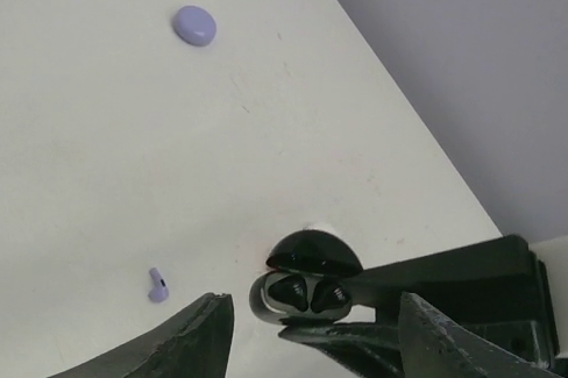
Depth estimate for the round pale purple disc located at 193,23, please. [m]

roughly 0.542m

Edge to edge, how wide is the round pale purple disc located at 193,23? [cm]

roughly 4.9cm

